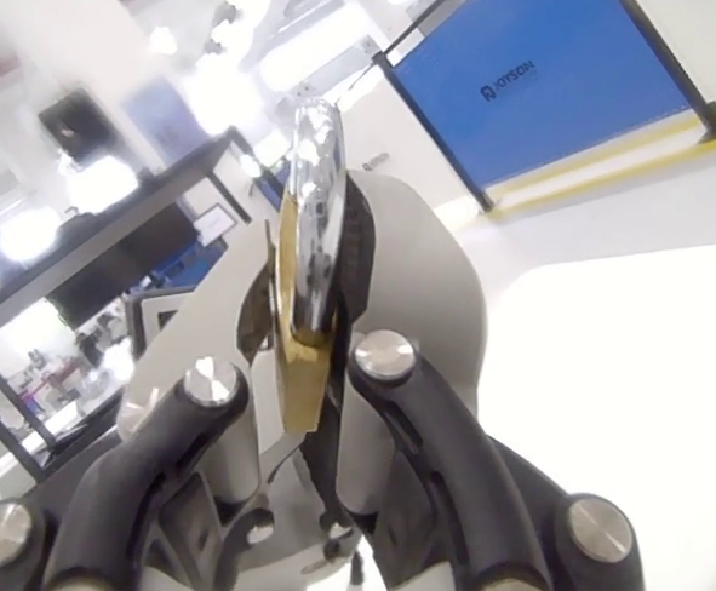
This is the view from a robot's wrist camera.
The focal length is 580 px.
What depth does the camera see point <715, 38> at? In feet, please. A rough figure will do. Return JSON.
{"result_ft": 7}
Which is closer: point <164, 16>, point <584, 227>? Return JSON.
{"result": "point <584, 227>"}
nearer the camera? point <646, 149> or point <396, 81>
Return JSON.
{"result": "point <646, 149>"}
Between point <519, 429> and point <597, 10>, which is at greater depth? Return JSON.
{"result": "point <597, 10>"}
